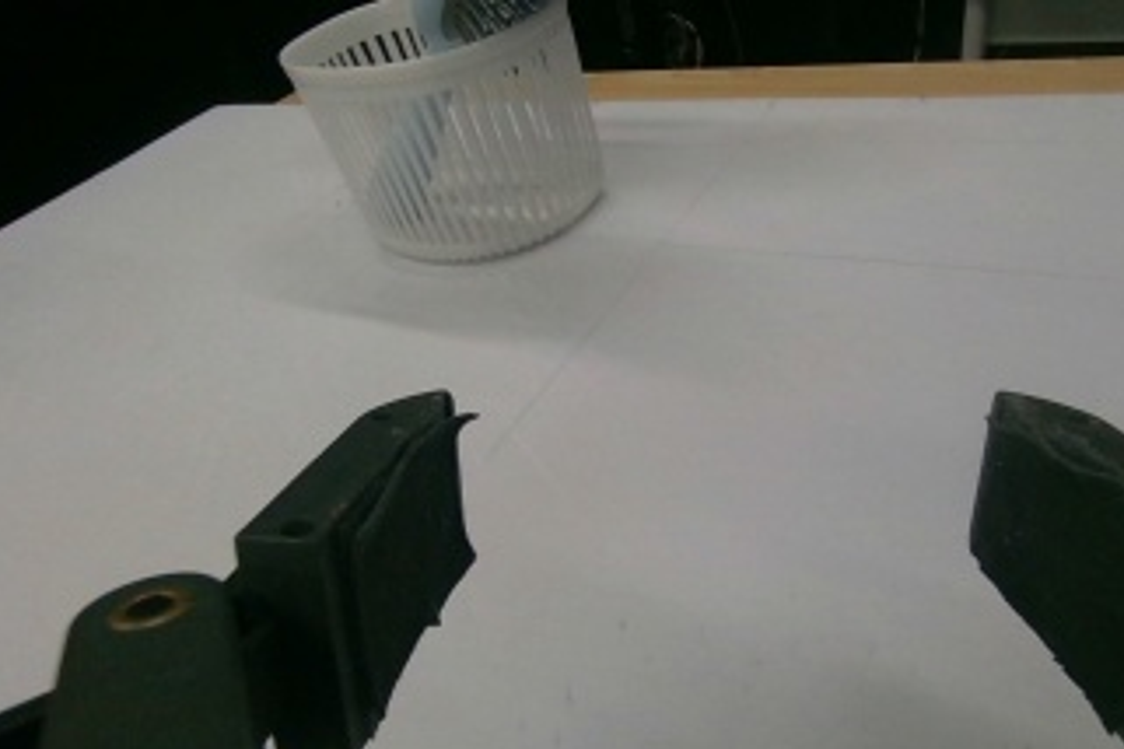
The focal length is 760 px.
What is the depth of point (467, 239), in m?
0.345
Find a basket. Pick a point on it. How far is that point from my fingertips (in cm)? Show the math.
Where the fingertips would meet: at (716, 463), depth ≈ 11.2 cm
Basket: at (449, 134), depth ≈ 31.0 cm
Ahead = object depth - fingertip depth = 31.0 - 11.2 = 19.8 cm
Right of the fingertips ≈ -9.3 cm
Down from the fingertips ≈ -12.3 cm
Straight-line distance = sqrt(ahead^2 + right^2 + down^2) = sqrt(19.8^2 + (-9.3)^2 + (-12.3)^2) = 25.1 cm
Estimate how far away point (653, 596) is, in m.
0.205
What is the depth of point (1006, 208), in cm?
30.5
